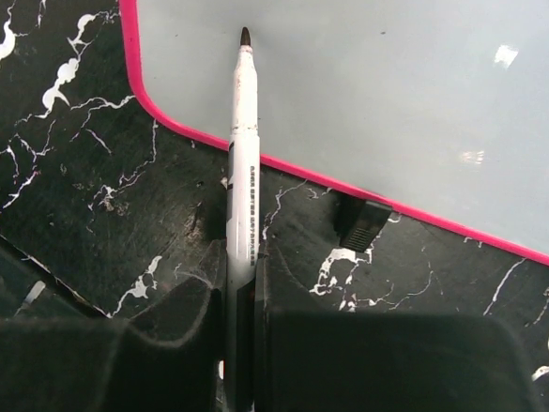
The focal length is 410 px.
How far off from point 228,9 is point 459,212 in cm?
13.2

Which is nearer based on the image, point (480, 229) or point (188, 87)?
point (188, 87)

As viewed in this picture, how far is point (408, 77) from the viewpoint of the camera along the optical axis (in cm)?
13.4

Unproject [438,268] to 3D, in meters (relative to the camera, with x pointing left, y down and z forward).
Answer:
(-0.089, 0.034, 0.221)

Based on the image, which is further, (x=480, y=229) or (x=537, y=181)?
(x=480, y=229)

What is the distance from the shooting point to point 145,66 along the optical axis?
158 millimetres

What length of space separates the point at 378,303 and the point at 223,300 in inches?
5.98

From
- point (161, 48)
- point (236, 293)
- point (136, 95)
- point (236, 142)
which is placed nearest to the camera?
point (236, 293)

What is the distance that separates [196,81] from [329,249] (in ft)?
0.363

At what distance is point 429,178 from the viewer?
172mm

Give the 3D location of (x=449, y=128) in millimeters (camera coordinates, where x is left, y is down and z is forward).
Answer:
(-63, -28, 147)

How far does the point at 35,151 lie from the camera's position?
0.206 metres

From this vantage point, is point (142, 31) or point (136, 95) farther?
point (136, 95)

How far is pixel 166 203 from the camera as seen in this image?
0.212 m

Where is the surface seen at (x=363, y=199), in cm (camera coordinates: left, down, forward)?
(-4.0, -0.3, 18.5)

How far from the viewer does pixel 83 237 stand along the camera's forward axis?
8.36 inches

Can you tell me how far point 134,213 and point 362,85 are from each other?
13.4 centimetres

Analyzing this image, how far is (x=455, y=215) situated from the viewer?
0.619ft

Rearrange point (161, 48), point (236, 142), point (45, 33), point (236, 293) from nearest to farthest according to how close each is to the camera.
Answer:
point (236, 293), point (236, 142), point (161, 48), point (45, 33)

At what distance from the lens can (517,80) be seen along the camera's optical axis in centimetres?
12.4

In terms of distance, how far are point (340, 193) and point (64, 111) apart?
14.8cm

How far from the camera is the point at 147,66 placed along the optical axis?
0.158 m

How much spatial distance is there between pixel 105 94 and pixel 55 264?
9.3 cm
